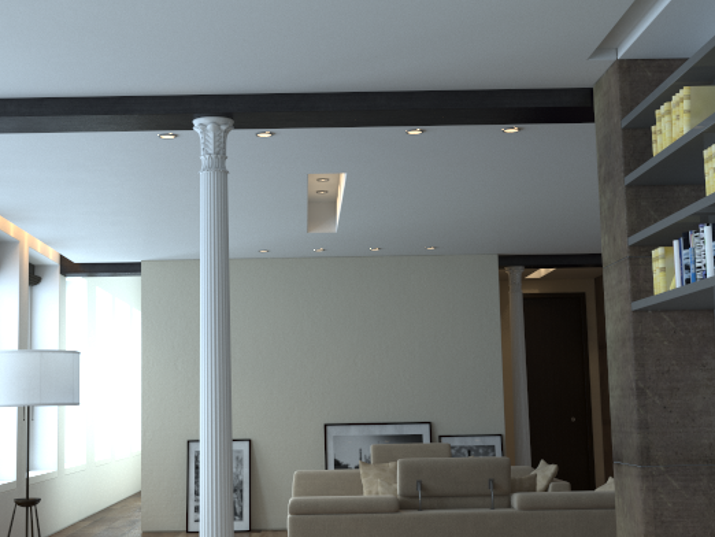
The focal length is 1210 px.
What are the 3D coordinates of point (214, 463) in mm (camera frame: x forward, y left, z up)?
(6405, 756, -1028)

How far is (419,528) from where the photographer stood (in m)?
8.31

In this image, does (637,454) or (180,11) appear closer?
(180,11)

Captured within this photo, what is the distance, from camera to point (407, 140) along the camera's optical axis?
7798 millimetres

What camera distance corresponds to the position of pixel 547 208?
10.7 meters

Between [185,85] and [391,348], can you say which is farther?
[391,348]

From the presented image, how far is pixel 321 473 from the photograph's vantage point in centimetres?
1190

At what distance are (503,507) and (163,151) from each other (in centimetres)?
343

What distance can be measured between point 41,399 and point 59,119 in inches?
88.6

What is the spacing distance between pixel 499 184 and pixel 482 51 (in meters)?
3.63

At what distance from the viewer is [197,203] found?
32.7 feet

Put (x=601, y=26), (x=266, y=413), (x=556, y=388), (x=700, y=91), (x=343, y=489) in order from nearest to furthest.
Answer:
(x=700, y=91)
(x=601, y=26)
(x=343, y=489)
(x=266, y=413)
(x=556, y=388)

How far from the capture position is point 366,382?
44.5ft

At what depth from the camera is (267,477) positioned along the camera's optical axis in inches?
527

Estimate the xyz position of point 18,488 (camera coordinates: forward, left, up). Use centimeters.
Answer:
(1171, 329, -213)

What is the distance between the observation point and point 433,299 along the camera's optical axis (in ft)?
44.9

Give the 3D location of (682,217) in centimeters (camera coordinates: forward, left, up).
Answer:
(512, -135, 22)

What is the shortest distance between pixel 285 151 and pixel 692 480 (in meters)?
3.48

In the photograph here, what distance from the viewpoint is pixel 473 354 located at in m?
13.6

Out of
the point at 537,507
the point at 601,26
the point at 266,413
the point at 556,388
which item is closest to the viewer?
the point at 601,26

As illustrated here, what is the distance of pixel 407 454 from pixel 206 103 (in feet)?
20.5

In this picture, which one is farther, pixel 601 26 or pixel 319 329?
pixel 319 329

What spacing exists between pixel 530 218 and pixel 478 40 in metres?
5.66
